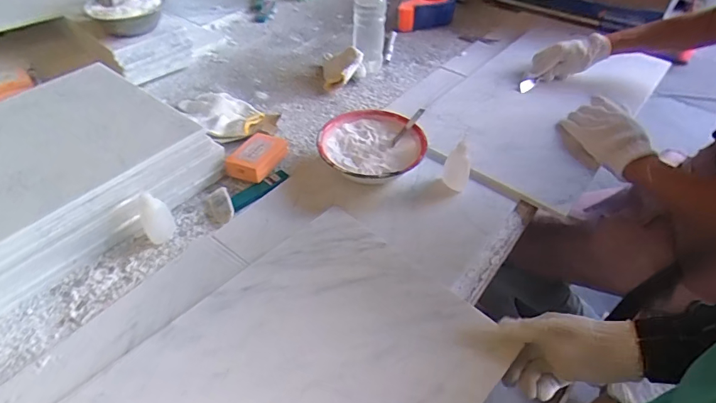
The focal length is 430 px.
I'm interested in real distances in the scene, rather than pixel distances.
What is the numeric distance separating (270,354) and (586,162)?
563 mm

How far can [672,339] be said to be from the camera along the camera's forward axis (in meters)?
0.406

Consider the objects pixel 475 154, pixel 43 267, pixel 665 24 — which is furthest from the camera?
pixel 665 24

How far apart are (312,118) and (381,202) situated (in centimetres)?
26.1

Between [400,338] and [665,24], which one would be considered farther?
[665,24]

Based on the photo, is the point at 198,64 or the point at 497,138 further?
the point at 198,64

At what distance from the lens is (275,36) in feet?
3.537

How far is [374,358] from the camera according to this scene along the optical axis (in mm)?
471

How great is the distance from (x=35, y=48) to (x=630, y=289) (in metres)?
1.313

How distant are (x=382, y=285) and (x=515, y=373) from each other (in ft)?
0.580

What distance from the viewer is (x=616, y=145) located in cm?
68.1

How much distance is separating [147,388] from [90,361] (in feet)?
0.272

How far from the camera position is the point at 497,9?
44.45 inches

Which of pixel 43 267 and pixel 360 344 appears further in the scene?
pixel 43 267

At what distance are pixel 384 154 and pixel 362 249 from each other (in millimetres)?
190

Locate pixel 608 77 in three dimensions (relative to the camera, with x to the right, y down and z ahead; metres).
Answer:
(0.497, -0.245, 0.858)

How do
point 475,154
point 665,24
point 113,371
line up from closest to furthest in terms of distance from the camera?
1. point 113,371
2. point 475,154
3. point 665,24

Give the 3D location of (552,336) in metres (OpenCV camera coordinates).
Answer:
(0.203, 0.141, 0.453)

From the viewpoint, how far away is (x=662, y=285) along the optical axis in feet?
2.203

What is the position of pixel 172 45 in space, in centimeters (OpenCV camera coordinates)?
(-37.5, -31.6, 87.7)

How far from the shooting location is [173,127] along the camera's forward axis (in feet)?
2.142

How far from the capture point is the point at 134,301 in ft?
1.740

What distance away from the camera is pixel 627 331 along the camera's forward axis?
1.422 feet
